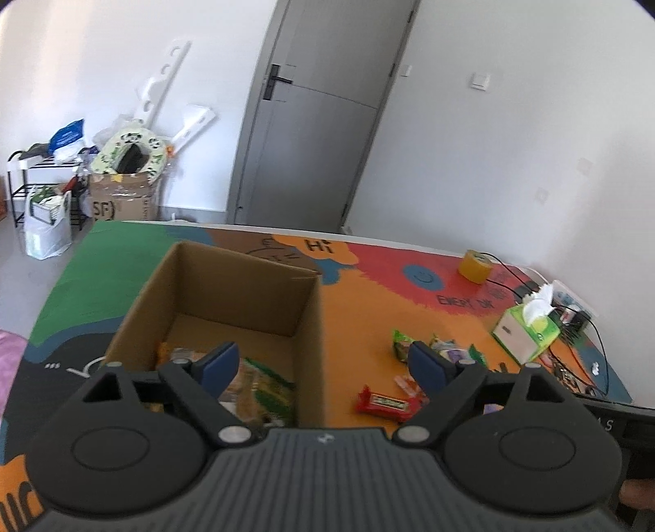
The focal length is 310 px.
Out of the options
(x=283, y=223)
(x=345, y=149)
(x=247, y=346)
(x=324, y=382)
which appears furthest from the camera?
(x=283, y=223)

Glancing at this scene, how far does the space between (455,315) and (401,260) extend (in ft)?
0.57

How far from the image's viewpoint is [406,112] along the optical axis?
1.57 m

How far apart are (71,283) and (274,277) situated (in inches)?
11.47

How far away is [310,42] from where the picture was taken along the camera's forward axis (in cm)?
143.5

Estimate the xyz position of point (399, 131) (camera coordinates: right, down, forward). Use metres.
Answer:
(0.443, -0.850, 1.638)

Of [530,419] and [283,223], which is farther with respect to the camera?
[283,223]

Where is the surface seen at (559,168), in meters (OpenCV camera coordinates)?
(0.782, -0.353, 0.752)

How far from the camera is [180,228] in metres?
0.49

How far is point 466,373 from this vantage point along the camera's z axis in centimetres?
8.9

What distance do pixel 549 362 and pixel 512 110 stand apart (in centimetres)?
97.1

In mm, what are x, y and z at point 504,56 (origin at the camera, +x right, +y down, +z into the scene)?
(768, -929, 881)

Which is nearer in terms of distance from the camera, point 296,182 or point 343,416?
point 343,416

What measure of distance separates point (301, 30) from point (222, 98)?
62.7 cm

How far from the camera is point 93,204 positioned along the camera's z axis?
1.31 metres

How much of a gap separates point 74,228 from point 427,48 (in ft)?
7.88

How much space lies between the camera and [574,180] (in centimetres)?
70.3

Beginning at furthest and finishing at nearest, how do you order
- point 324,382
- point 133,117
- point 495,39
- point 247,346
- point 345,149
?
point 345,149, point 133,117, point 495,39, point 247,346, point 324,382

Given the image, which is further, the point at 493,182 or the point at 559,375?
the point at 493,182

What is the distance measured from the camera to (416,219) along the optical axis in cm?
148.5

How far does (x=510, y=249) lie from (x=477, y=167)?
38.8 cm

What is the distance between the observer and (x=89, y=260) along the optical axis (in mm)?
355

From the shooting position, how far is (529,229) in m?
0.89
